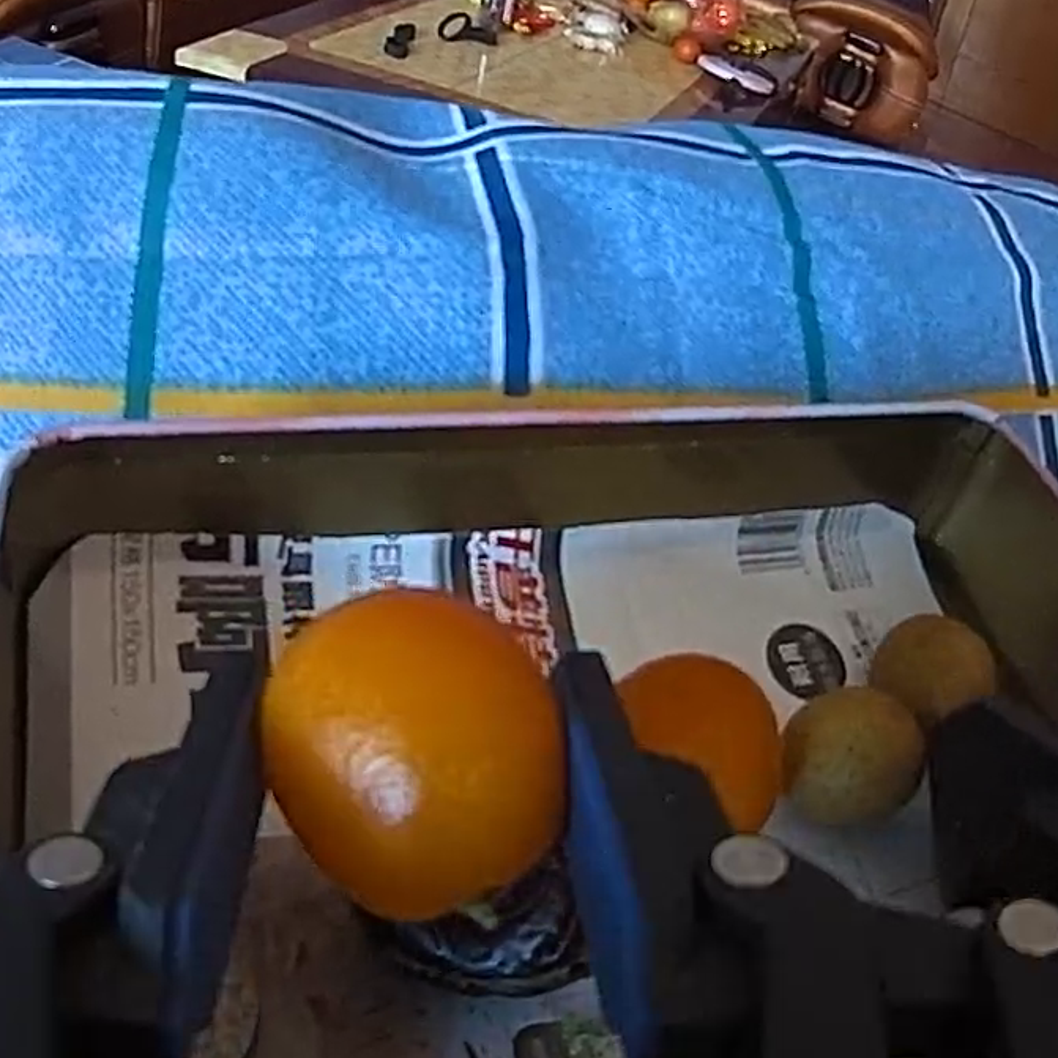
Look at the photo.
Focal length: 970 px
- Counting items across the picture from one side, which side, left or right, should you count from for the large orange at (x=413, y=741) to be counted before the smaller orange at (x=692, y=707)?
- left
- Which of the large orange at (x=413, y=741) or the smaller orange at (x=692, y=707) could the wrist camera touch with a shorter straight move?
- the large orange
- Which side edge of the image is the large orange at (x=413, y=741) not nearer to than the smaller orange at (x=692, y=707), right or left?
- right
